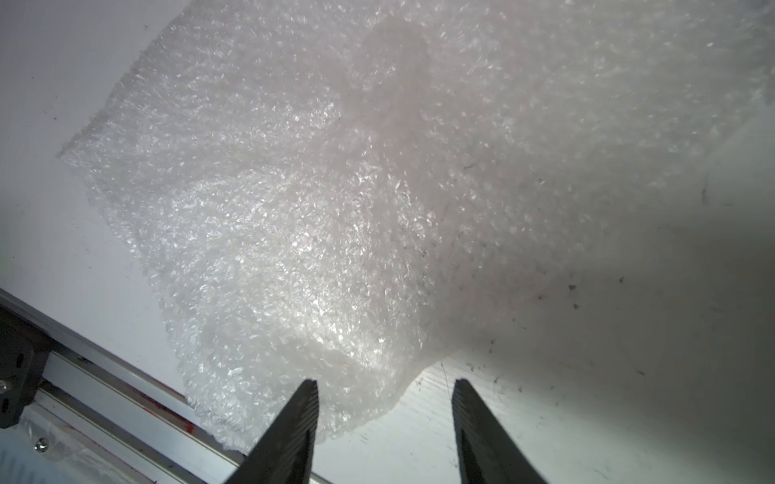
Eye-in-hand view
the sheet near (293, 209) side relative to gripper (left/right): left
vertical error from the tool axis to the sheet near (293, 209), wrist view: 2.4 cm up
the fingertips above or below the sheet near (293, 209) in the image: below
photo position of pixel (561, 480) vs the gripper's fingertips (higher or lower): lower
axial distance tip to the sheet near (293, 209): 10.9 cm
